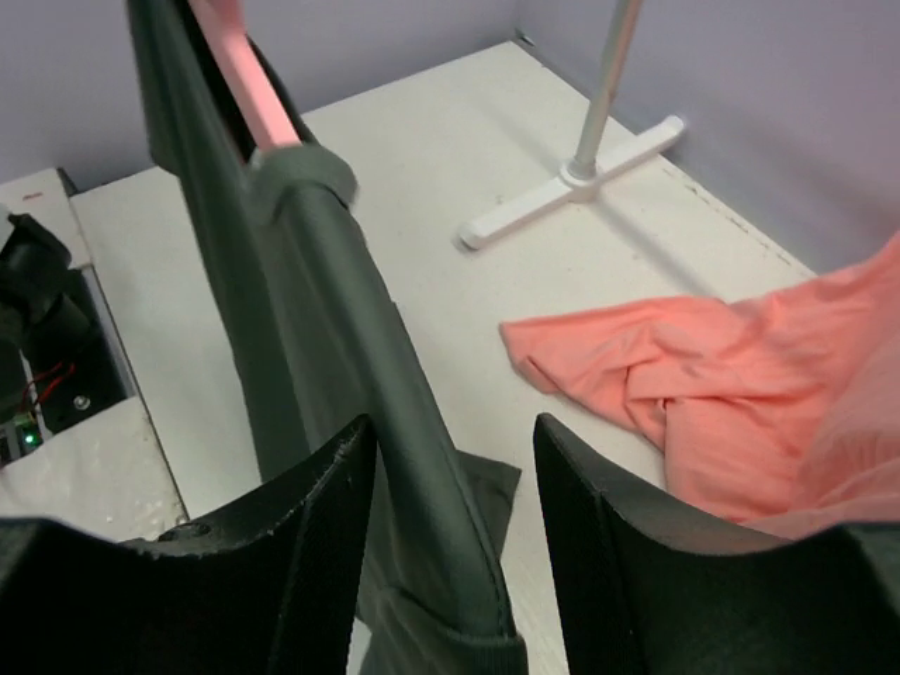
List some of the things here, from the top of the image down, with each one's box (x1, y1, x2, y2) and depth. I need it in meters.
- pink hanger: [190, 0, 300, 150], 0.157 m
- white metal stand: [458, 0, 685, 249], 0.683 m
- pink cloth: [501, 235, 900, 537], 0.512 m

